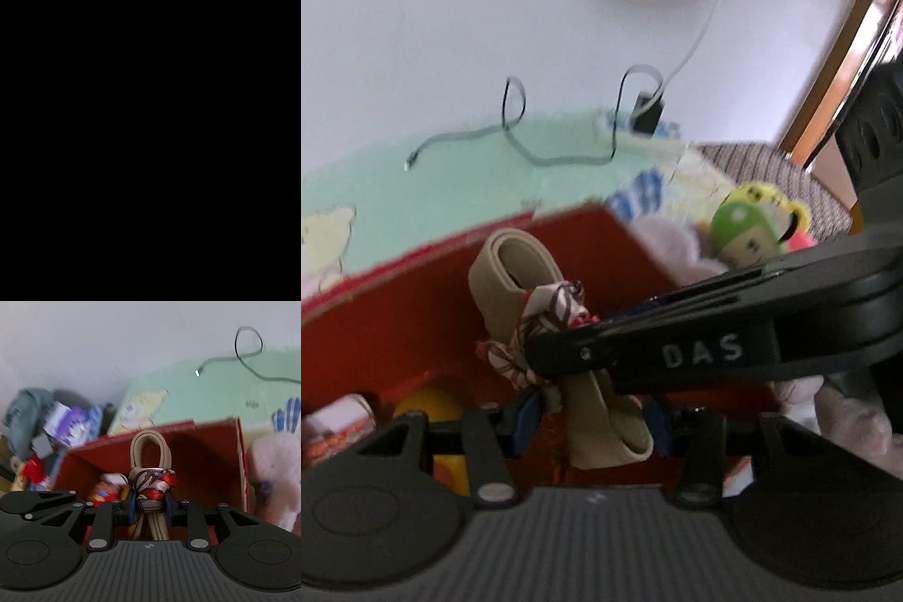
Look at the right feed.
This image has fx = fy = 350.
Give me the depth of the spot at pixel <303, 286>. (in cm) 26.9 centimetres or so.
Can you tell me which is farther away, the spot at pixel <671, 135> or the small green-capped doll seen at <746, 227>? The spot at pixel <671, 135> is the more distant one.
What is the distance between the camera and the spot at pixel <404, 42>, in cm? Depth: 31.9 centimetres.
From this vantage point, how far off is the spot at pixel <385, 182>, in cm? I'd say 38.7 centimetres.
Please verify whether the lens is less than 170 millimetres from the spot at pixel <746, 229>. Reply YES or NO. NO.
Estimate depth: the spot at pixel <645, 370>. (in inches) That's 3.6 inches.
